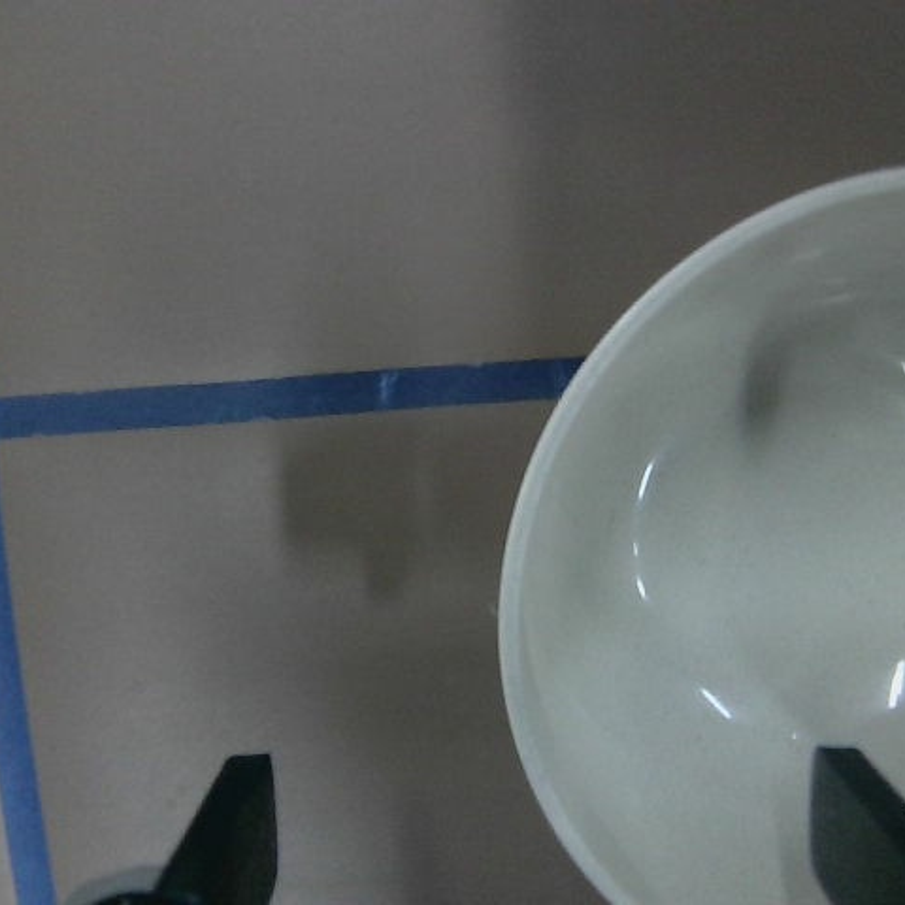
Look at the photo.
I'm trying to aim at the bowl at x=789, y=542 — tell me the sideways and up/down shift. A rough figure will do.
6cm to the right; 3cm up.

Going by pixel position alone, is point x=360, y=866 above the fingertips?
No.

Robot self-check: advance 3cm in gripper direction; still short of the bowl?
Yes.

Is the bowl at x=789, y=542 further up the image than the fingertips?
Yes.

